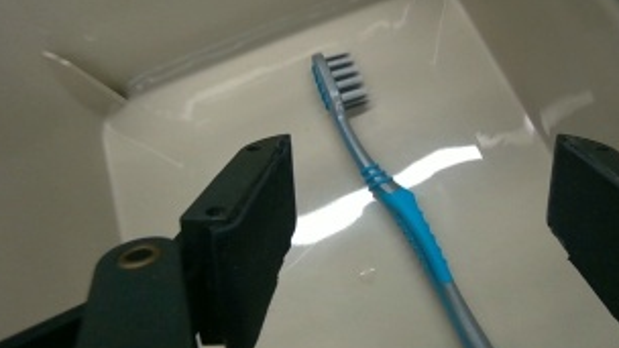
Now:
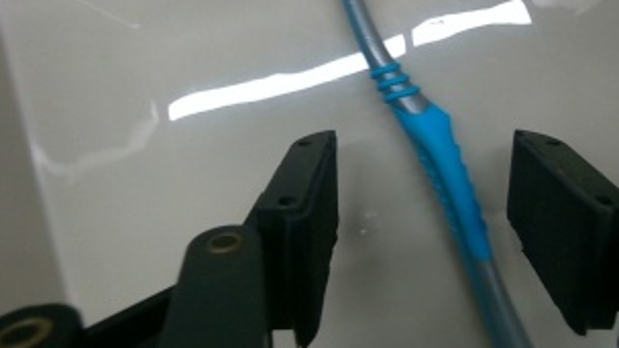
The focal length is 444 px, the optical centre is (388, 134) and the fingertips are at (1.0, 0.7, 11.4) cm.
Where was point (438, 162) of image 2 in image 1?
[408, 221]
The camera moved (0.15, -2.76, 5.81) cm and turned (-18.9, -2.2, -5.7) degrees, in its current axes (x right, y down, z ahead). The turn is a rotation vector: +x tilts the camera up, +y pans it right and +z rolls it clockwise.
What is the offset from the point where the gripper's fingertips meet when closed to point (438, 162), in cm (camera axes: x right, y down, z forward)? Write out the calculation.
Match in image 1: (408, 221)
Lens distortion: small
Without the rotation = (408, 221) rotated by (18.9, 2.2, 5.7) degrees = (424, 76)
Parallax in y = 76 - 162 = -86 px
Pixels from centre = 76 - 134 = -58 px
Depth = (focal length * move down - pixels from centre * move ahead) / parallax = (444 * (-2.76) - (-58) * 5.81) / (-86) = (-1225.44 - (-336.98)) / (-86) = -888.46 / (-86) = 10.3 cm
Right of the camera = (x - centre x) * depth / focal length = (438 - 388) * 10.3 / 444 = 1.2 cm
Down from the camera = (y - centre y) * depth / focal length = (162 - 134) * 10.3 / 444 = 0.6 cm
Offset = (right, down, depth) - fingertips = (1.2, 0.6, 10.3) - (1.0, 0.7, 11.4) = (0.2, -0.1, -1.1) cm
If I closed now, would that point be between the fingertips? yes
